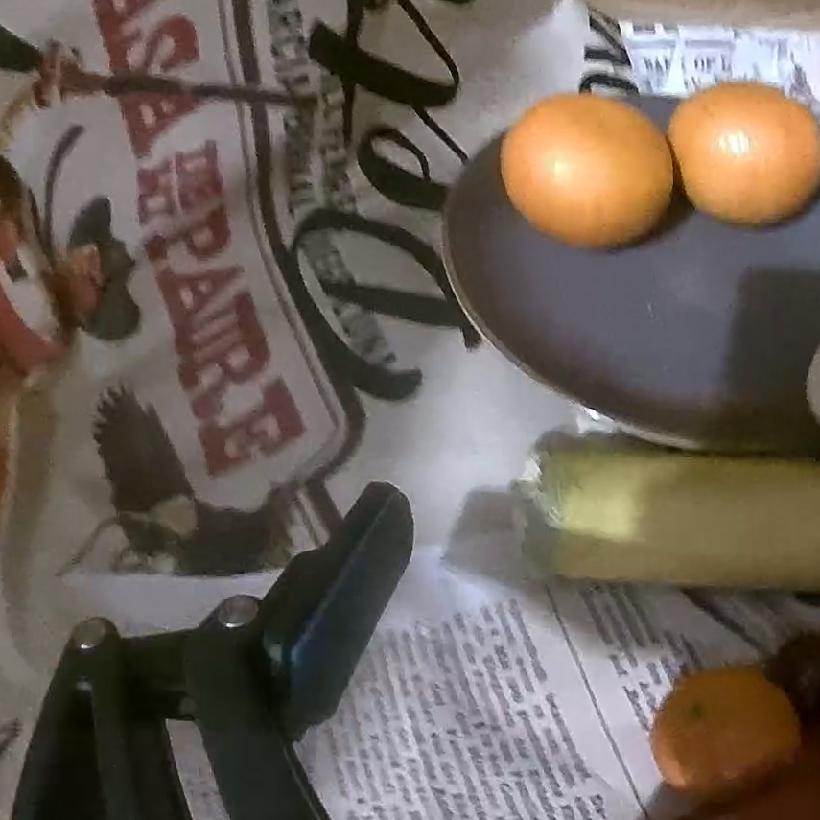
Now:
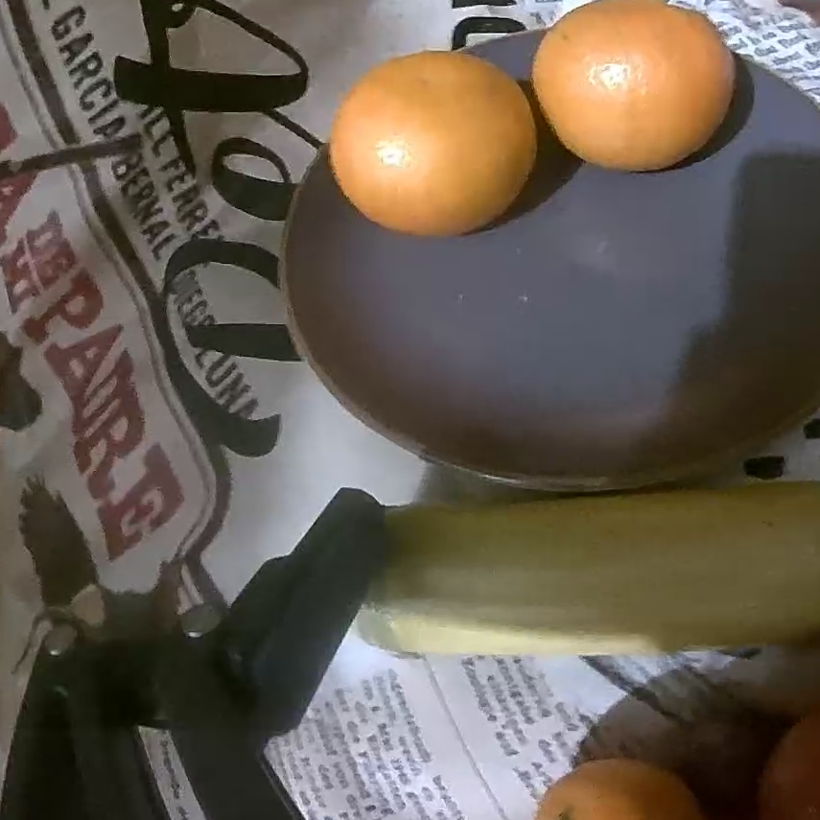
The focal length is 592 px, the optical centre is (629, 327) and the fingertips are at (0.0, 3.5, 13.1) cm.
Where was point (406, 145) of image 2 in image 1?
[578, 166]
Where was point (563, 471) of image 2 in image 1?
[689, 438]
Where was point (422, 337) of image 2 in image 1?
[568, 324]
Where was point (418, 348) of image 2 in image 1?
[566, 332]
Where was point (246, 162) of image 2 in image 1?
[390, 149]
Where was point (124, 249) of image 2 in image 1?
[264, 197]
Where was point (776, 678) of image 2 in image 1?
out of view
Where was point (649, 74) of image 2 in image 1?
[769, 149]
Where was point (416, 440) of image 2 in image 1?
[576, 399]
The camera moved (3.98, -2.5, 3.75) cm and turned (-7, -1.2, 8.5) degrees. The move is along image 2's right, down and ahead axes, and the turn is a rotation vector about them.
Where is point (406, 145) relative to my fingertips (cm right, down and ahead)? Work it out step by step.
Match in image 1: (578, 166)
Lens distortion: too large to triangulate
Depth by eye ≈ 14.7 cm
Right of the camera ≈ -6.1 cm
Down from the camera ≈ -4.9 cm
Offset = (right, down, depth) - fingertips = (-6.1, -4.9, 14.7) - (0.0, 3.5, 13.1) = (-6.1, -8.4, 1.6) cm
Would closing now pinch that exact spot? no
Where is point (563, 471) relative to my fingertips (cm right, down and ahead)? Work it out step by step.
Match in image 1: (689, 438)
Lens distortion: small
Corrected for the turn = (689, 438) rotated by (7, 1.2, -8.5) degrees = (711, 354)
Disparity in x = 711 - 563 = 148 px
Pixels from centre = 711 - 629 = 82 px
Depth = (focal length * move right - pixels from centre * move ahead) / disparity = (592 * 3.98 - 82 * 3.75) / 148 = (2356.16 - 307.5) / 148 = 2048.66 / 148 = 13.8 cm
Right of the camera = (x - centre x) * depth / focal length = (563 - 629) * 13.8 / 592 = -1.5 cm
Down from the camera = (y - centre y) * depth / focal length = (471 - 327) * 13.8 / 592 = 3.4 cm
Offset = (right, down, depth) - fingertips = (-1.5, 3.4, 13.8) - (0.0, 3.5, 13.1) = (-1.5, -0.1, 0.7) cm
Would closing now pinch that exact spot? maybe
